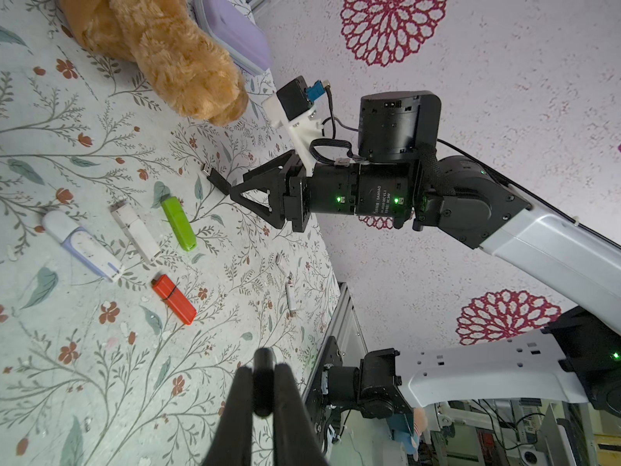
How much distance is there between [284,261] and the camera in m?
0.488

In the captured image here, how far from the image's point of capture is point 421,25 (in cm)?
59.4

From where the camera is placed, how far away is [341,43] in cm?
63.6

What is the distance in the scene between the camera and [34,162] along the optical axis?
168mm

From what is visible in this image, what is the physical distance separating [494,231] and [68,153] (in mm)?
389

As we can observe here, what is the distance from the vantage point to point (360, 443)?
2.104ft

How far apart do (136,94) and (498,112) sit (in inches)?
27.00

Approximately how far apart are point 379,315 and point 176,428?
68.8 centimetres

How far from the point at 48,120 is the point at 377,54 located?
0.647 meters

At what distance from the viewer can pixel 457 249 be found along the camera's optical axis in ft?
2.358

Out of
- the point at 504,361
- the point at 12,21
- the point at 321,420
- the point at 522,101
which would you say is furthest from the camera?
the point at 522,101

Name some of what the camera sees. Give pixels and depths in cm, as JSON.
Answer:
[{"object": "white-lilac drive", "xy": [82, 246], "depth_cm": 18.1}, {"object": "white drive", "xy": [134, 232], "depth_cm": 22.7}, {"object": "small black cover", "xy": [263, 387], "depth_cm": 8.0}]

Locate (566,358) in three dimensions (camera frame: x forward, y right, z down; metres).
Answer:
(0.367, 0.300, 0.140)

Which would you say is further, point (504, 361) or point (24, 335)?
point (504, 361)

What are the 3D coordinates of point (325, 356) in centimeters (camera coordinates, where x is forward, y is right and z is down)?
(54.6, 2.4, 23.6)

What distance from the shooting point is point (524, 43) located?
0.572 meters

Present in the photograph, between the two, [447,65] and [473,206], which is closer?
[473,206]

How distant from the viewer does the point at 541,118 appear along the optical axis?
60.5 cm
